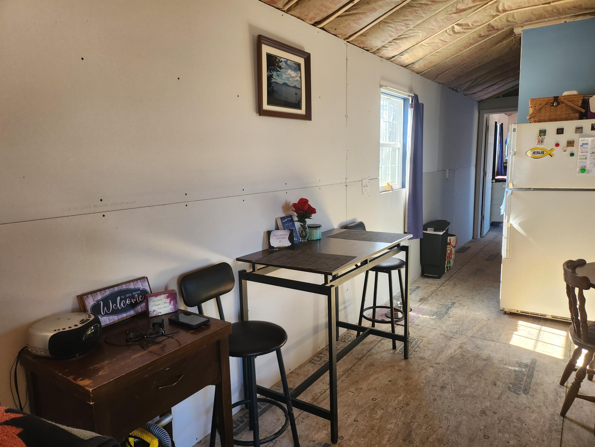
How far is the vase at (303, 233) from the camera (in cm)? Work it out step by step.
Opposite edges: (301, 222), (301, 241)
True size ≈ 12.3 cm
Apparent size = 241 - 222 = 19 px
Focal length ≈ 410 px
Depth = focal length * true size / apparent size = 410 * 12.3 / 19 = 265.4 cm
